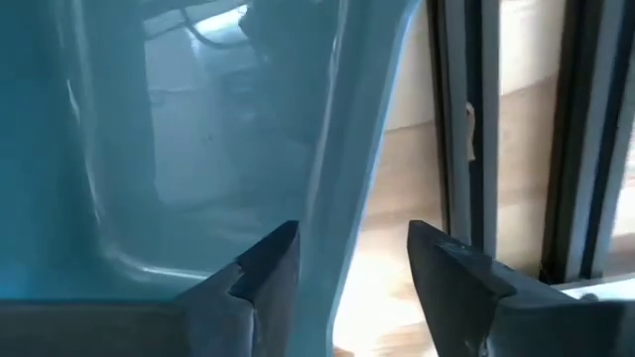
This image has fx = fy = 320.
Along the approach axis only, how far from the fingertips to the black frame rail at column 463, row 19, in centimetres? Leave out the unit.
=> 4.0
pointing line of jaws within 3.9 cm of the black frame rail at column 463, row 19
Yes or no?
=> no
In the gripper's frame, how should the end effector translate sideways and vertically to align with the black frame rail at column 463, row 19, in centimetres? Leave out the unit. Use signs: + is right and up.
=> 4.4, 7.1
